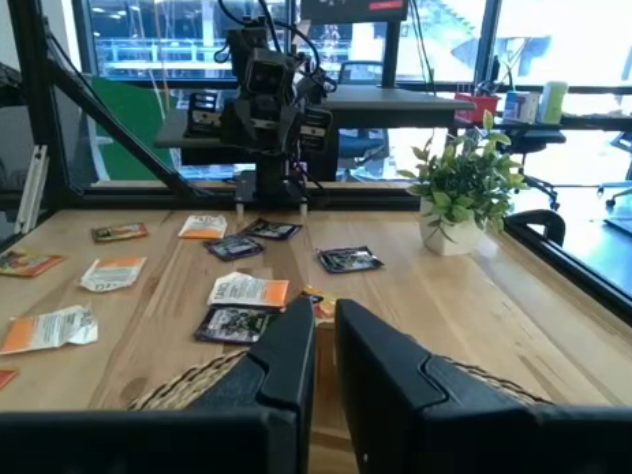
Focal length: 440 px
[request] Could you check if the spot at pixel (238,185) is closer to the camera than 40cm?
[reply] No.
[request] Can you tell how far the spot at pixel (176,66) is from the camera?
[reply] About 302.7cm.
[request] Need the farther of the spot at pixel (479,43) and the spot at pixel (213,284) from the camera.
[reply] The spot at pixel (479,43).
[request] How far back from the lens is the spot at pixel (313,144)?
[reply] About 60.1cm.
[request] How much distance separates the camera from the spot at pixel (442,190)?
[reply] About 57.1cm.
[request] depth of the spot at pixel (433,250)
[reply] About 62.4cm.
